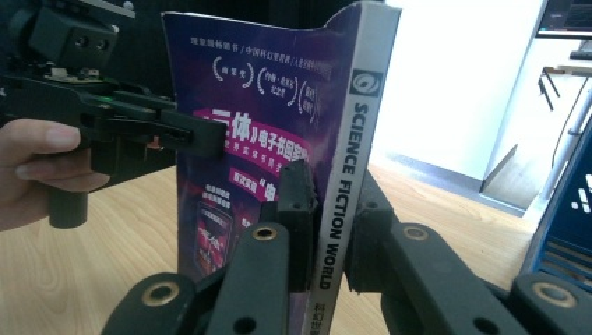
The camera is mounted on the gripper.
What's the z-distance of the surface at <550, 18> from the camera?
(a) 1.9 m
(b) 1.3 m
b
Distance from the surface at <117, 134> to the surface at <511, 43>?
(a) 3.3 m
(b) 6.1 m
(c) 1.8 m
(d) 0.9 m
c
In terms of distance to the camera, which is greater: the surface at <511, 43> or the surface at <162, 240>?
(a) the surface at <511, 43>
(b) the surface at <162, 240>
a
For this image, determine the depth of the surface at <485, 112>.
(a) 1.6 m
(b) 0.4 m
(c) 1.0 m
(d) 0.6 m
a
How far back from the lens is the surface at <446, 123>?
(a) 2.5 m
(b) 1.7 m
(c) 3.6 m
b
